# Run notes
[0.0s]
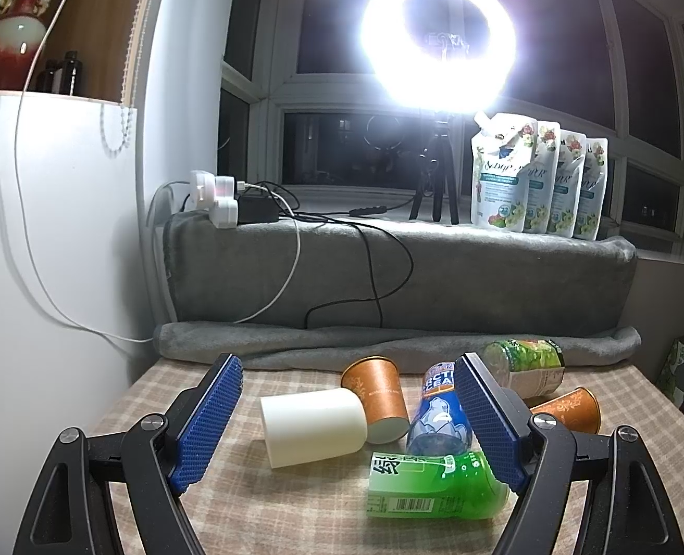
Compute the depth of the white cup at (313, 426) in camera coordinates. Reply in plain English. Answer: I'd say 26.7 cm.
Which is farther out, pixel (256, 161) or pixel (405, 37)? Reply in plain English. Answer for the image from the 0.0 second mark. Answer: Pixel (256, 161).
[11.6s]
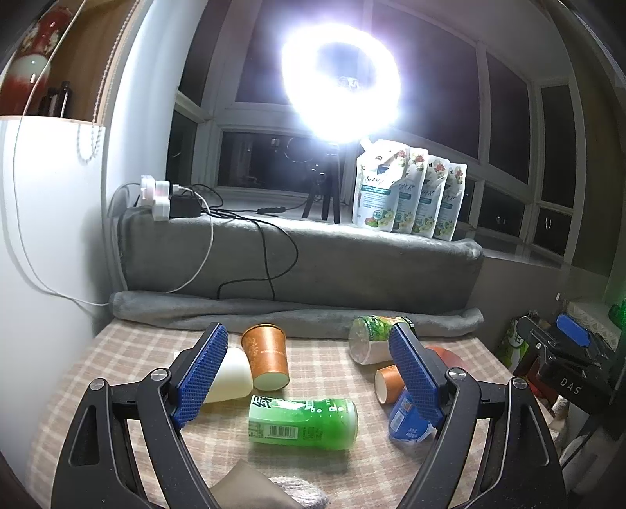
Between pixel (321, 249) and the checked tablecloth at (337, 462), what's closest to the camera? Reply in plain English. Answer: The checked tablecloth at (337, 462), it seems.
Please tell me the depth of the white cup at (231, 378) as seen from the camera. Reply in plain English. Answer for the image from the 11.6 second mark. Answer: Around 25.8 cm.
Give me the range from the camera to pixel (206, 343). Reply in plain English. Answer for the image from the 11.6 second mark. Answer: I'd say 9.4 cm.
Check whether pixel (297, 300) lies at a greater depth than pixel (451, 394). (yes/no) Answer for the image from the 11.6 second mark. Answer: Yes.
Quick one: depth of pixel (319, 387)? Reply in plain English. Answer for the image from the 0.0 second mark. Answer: It's 41.0 cm away.
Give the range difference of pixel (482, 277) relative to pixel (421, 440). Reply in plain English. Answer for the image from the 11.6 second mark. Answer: Roughly 29.3 cm.
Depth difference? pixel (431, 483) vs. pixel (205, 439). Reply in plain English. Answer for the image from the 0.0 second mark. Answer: It's 12.9 cm farther away.
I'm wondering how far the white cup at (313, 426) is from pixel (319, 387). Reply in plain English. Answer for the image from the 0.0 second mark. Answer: Somewhere around 14.4 cm.
